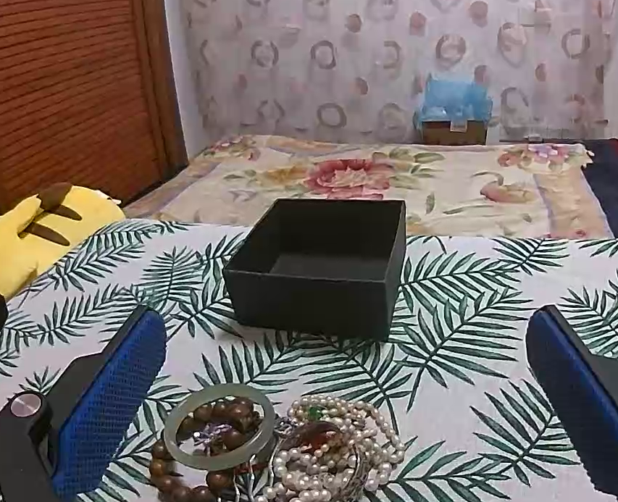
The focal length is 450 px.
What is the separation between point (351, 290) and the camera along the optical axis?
0.316 m

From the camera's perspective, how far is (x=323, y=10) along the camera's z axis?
6.467 feet

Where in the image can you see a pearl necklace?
[340, 458]

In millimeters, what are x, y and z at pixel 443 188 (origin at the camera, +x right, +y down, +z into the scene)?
(377, -171, 1212)

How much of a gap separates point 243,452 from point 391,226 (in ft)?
0.832

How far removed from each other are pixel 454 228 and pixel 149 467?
2.925 feet

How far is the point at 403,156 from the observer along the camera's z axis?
1421 mm

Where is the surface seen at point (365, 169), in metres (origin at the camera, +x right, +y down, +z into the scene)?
(0.176, -0.255, 1.372)

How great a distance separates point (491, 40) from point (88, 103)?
1.775 m

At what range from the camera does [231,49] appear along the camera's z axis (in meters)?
2.196

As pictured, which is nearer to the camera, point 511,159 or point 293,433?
point 293,433

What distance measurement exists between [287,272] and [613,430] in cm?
37.3

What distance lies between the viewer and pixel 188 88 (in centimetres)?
236.5

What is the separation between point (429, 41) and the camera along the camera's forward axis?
1.931 m

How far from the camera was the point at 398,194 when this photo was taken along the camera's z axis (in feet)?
3.978

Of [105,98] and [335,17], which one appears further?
[335,17]

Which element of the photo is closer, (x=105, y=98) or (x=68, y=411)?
(x=68, y=411)

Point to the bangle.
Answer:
(219,429)

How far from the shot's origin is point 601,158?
47.07 inches
